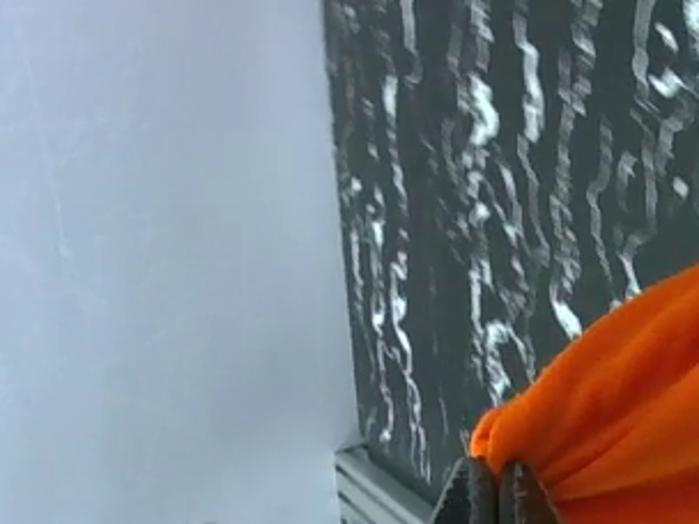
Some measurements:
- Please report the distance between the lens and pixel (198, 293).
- Estimated at 805 mm.
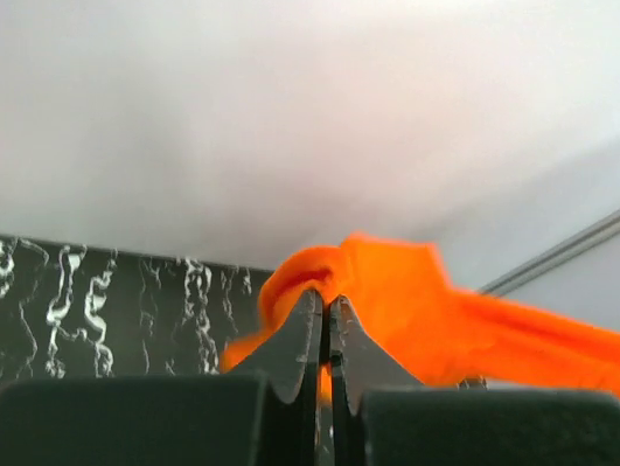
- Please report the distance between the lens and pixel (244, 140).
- Estimated at 484 mm.
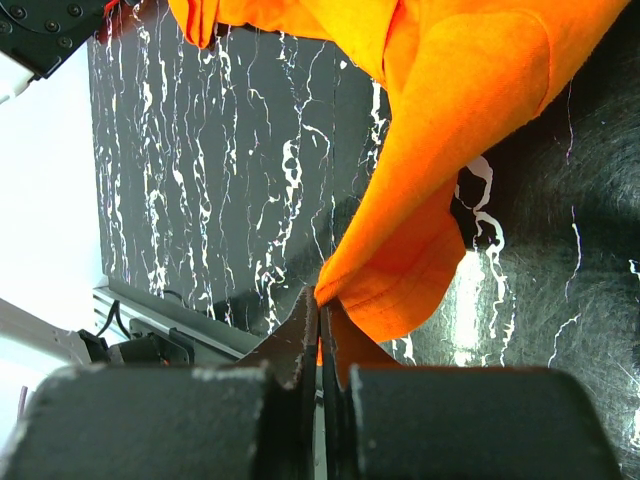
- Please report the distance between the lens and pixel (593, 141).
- Estimated at 204 mm.
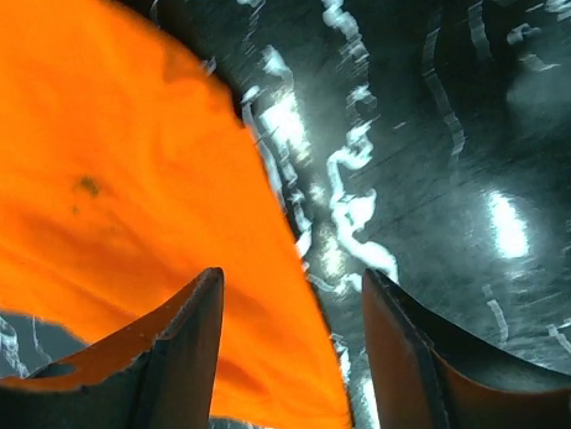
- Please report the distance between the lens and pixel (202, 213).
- Estimated at 277 mm.
